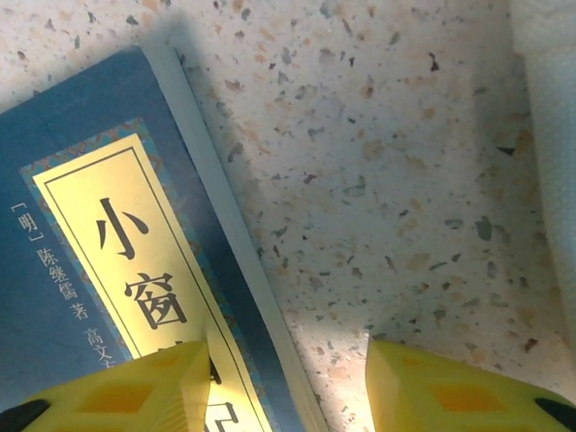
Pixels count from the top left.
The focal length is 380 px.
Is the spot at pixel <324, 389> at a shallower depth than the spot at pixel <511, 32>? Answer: no
